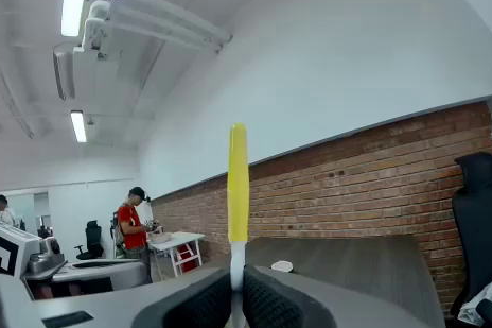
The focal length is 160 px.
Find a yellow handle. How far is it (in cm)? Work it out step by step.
Position in the image: (238, 172)
Opposite edges: (238, 123), (238, 240)
Size in the image = 240 − 123 = 117 px
Actual size ≈ 8.1 cm
Distance = focal length × actual size ÷ size in the image = 160 × 8.1 ÷ 117 = 11.1 cm
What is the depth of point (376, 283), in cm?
43.4
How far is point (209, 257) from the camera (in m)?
2.096
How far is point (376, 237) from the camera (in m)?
0.803
